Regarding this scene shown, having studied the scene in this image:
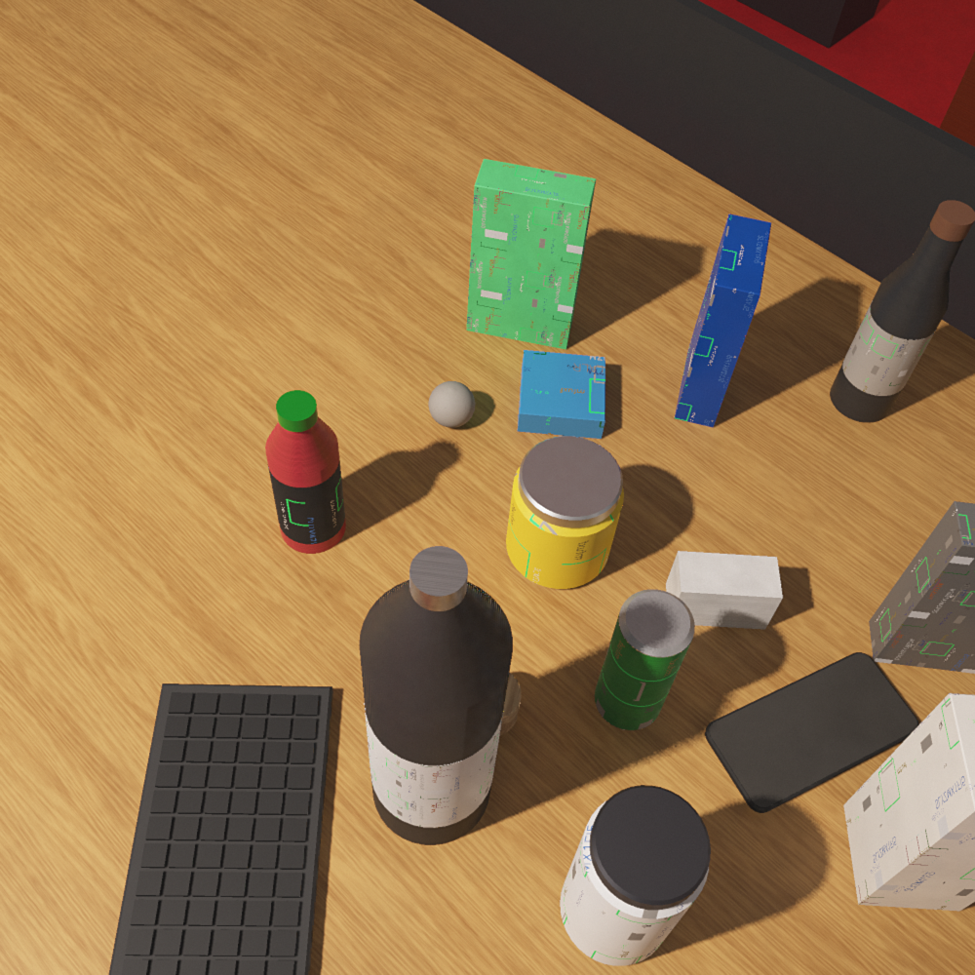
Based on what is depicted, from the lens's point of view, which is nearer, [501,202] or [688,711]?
[688,711]

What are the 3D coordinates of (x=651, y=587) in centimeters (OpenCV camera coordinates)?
(13.9, 8.5, 91.9)

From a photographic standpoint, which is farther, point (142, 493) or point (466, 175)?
point (466, 175)

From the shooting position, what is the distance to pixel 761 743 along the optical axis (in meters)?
0.83

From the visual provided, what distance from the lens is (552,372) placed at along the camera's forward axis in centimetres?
101.7

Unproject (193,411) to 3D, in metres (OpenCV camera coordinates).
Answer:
(-0.272, -0.070, 1.002)

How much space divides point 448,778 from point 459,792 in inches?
1.29

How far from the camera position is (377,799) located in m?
0.77

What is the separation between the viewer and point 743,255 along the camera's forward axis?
90.9 centimetres

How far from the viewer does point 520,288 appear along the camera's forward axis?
40.09 inches

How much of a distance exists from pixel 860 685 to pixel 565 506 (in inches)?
11.03

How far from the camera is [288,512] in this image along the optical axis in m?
0.88

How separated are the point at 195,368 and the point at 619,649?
0.51 m

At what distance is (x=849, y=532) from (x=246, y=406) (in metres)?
0.56

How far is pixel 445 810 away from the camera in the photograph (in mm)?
726

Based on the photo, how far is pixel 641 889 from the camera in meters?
0.62

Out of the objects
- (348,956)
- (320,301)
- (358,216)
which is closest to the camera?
(348,956)

